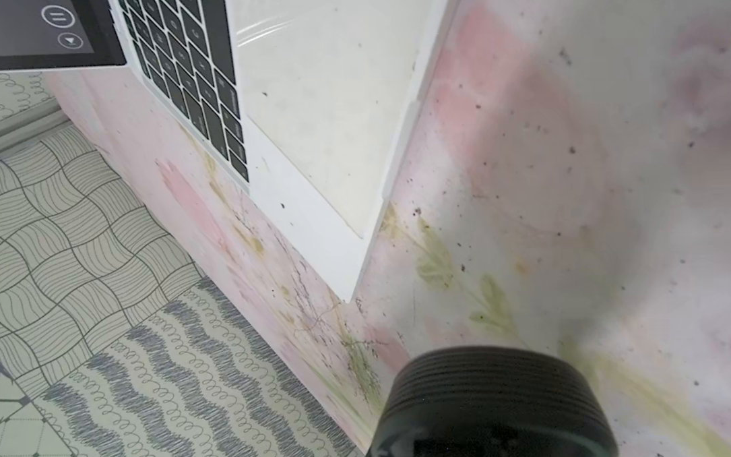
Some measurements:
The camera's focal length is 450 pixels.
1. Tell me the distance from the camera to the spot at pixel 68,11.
30.3 cm
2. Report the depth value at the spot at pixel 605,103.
9.6 cm
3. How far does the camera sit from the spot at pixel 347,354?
40.7 cm
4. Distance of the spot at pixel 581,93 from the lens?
9.9 cm
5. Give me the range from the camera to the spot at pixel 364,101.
15.4 cm
